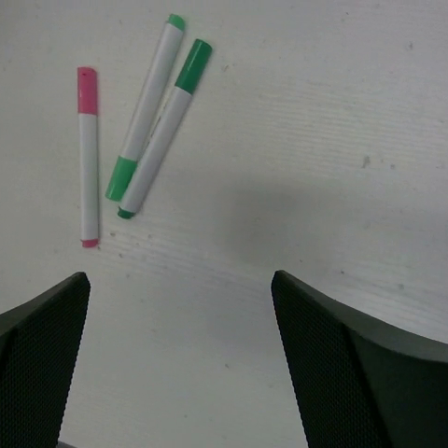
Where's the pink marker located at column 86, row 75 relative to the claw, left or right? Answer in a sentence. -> Aligning the TCP with the pink marker located at column 86, row 75 requires a shift to the left.
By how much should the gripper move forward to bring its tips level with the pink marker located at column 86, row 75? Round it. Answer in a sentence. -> The pink marker located at column 86, row 75 lies ahead of the gripper tips, along the gripper axis, by 6 in.
